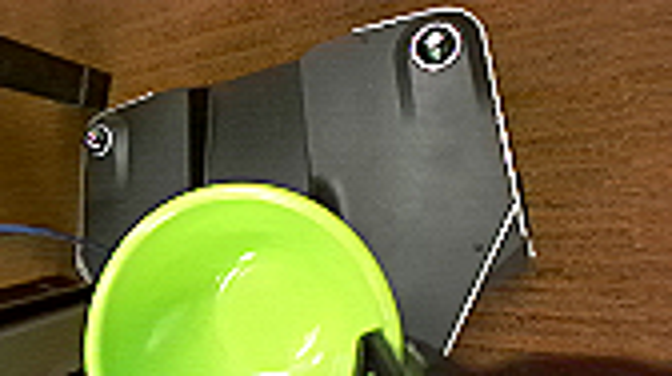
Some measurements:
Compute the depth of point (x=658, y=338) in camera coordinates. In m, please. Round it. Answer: 0.51 meters
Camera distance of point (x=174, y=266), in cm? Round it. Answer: 16 centimeters
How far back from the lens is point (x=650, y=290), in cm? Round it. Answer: 50 centimeters
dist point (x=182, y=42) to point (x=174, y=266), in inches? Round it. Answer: 33 inches
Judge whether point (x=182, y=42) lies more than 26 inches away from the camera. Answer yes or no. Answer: yes
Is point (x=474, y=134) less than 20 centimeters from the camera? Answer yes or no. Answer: no
